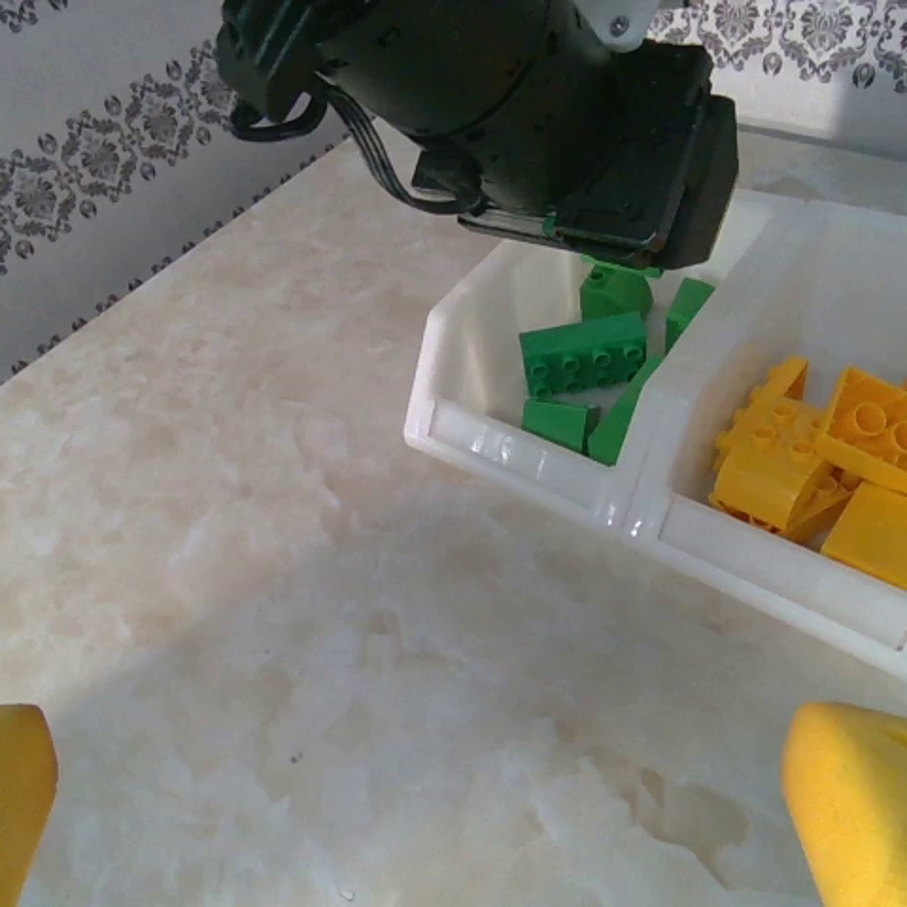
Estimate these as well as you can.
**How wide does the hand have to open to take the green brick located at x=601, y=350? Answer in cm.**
The green brick located at x=601, y=350: about 3.4 centimetres.

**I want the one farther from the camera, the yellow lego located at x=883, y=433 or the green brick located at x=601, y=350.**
The green brick is deeper.

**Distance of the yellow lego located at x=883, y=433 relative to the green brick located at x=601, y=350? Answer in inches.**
Around 5.4 inches.

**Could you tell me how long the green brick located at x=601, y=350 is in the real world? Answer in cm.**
About 6.1 centimetres.

